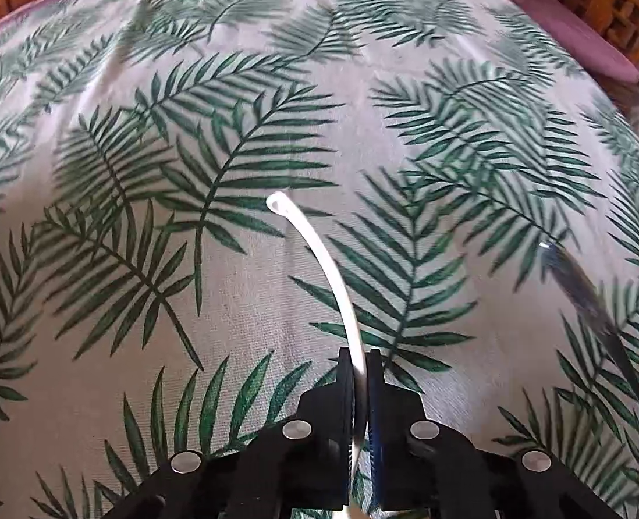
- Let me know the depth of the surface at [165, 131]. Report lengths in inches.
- 7.1 inches
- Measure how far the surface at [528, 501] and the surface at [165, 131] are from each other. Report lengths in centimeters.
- 22.0 centimeters
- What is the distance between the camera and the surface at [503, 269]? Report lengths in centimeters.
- 15.9 centimeters
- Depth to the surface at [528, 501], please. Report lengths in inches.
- 1.9 inches
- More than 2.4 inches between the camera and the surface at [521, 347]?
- yes
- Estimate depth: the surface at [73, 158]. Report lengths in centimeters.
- 17.1 centimeters
